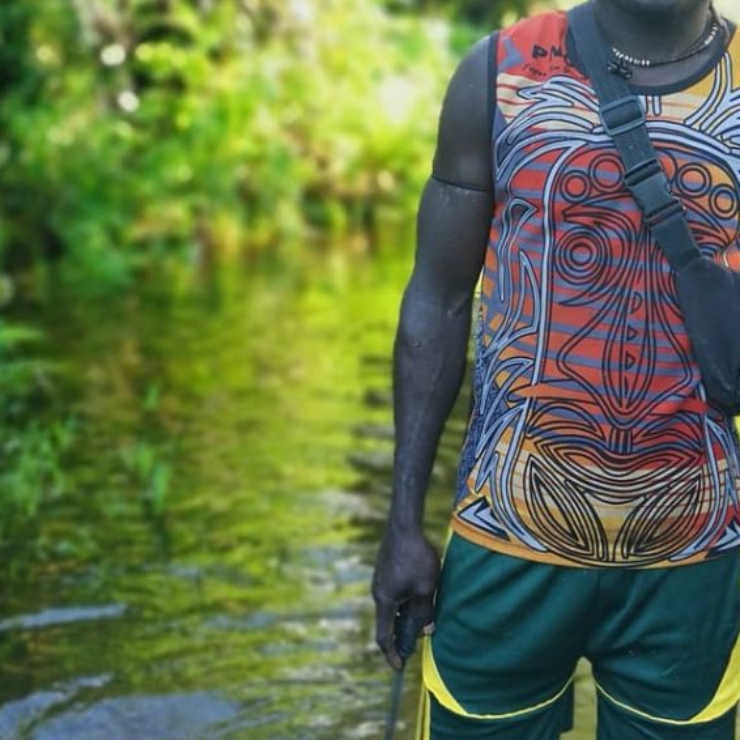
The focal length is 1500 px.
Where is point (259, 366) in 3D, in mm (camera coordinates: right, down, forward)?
(-532, -17, 7290)

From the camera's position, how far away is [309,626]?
4.39 meters

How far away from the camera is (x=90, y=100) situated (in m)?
10.0

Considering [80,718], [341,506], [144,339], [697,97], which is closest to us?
[697,97]

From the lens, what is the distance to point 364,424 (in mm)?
6385

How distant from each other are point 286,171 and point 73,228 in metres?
2.17

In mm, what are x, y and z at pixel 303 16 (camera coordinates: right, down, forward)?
(-509, -2727, 11494)

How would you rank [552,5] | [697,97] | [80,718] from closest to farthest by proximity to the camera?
[697,97], [80,718], [552,5]

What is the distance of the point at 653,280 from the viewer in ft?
7.66

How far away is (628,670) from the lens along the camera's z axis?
8.25ft

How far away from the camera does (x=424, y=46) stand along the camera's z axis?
13092 mm

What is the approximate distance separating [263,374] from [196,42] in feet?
14.2

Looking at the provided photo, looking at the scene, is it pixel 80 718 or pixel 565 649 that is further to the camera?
pixel 80 718

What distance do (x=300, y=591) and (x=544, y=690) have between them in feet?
7.01

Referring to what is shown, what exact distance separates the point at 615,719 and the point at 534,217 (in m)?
0.89

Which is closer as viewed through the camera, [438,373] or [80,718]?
[438,373]

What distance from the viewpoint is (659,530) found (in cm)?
242

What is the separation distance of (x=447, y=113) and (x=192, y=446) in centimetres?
371

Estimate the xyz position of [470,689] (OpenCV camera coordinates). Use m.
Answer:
(0.17, 0.54, 2.52)

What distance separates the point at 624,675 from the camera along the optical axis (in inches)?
99.5

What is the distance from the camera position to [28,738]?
12.2 ft

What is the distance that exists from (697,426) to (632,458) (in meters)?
0.12

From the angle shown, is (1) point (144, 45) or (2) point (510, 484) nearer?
(2) point (510, 484)
